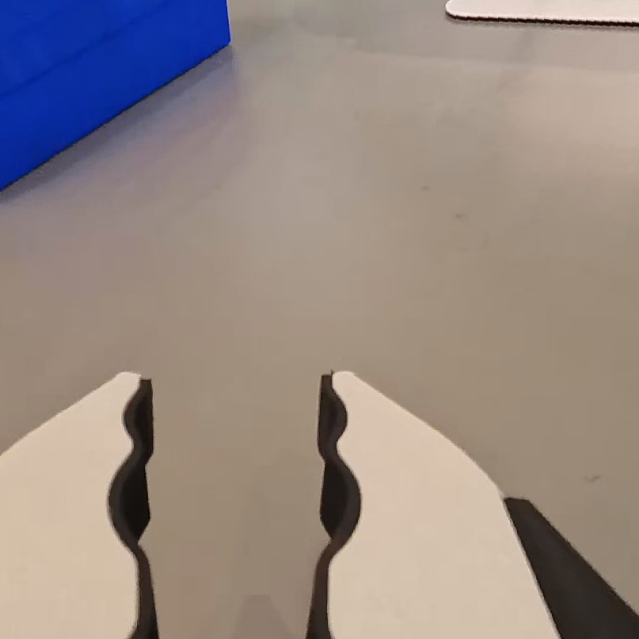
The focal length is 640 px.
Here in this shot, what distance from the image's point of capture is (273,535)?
0.193 meters

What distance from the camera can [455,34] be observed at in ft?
1.689

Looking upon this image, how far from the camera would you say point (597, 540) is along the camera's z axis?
18.3cm

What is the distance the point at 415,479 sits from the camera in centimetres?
9.5

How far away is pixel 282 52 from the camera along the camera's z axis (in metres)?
0.551

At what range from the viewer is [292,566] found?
7.23 inches

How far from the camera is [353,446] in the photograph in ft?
0.334
